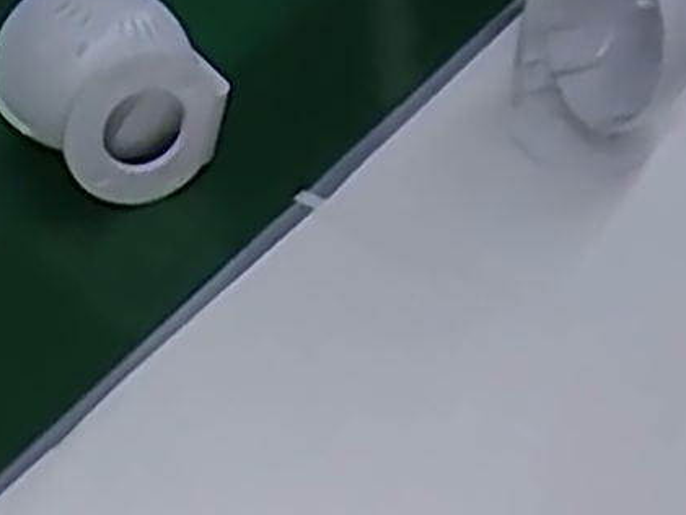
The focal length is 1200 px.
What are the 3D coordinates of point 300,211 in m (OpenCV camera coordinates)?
(-0.024, -0.026, 0.673)

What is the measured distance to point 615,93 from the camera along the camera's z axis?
0.694 metres

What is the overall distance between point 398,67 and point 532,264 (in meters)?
1.048

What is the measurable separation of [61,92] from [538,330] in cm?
28.5

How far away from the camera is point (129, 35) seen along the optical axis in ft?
2.066

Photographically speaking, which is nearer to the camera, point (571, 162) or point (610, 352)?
point (610, 352)

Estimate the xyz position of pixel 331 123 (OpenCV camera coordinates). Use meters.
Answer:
(-0.017, -0.199, 1.773)

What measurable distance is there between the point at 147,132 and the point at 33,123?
61 millimetres

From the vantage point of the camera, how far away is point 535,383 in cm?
65.2

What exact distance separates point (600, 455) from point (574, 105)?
0.213m

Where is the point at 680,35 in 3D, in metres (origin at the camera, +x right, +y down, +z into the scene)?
(0.194, -0.128, 0.675)

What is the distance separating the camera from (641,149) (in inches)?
27.44

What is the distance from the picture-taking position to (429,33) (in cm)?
162.8

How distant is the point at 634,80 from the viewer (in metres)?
0.683

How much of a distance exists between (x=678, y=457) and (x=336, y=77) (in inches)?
46.42

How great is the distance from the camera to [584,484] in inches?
25.68

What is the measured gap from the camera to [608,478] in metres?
0.642

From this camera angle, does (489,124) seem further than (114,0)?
Yes

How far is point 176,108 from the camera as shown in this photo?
0.641 m

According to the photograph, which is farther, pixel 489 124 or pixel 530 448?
pixel 489 124

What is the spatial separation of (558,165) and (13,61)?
1.020ft
